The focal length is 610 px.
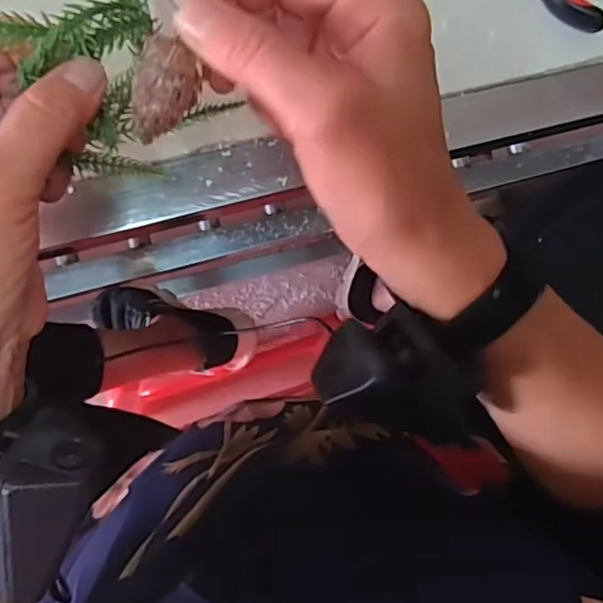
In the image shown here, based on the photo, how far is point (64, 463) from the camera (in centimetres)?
19.8

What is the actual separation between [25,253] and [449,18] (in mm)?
253

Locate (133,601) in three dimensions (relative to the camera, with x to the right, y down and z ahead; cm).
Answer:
(-7.0, 12.5, 26.4)

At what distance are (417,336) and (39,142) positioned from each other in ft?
0.470

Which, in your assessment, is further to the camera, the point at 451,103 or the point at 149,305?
the point at 149,305

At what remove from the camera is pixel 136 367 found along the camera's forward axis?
71.4 centimetres

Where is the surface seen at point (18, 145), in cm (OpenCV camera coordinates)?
(-8.8, -4.9, 19.2)

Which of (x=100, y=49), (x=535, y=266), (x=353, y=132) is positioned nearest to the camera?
(x=353, y=132)

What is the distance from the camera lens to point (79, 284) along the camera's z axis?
0.492m

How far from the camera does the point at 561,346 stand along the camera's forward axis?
9.56 inches

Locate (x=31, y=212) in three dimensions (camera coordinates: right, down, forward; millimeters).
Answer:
(-86, -29, 198)

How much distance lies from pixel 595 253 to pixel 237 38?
469mm

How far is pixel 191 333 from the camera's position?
0.760 meters

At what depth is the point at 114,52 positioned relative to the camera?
22.0 cm

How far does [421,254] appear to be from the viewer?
0.204 meters

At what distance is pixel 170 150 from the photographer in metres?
0.309

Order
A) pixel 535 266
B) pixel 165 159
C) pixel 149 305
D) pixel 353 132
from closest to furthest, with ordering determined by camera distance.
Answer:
pixel 353 132
pixel 165 159
pixel 535 266
pixel 149 305

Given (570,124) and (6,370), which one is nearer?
(6,370)

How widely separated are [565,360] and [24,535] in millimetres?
207

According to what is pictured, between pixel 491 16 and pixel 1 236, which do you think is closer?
pixel 1 236

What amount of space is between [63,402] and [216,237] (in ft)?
0.787

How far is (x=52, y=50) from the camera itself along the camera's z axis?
20.6cm

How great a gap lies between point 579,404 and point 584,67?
0.646 ft
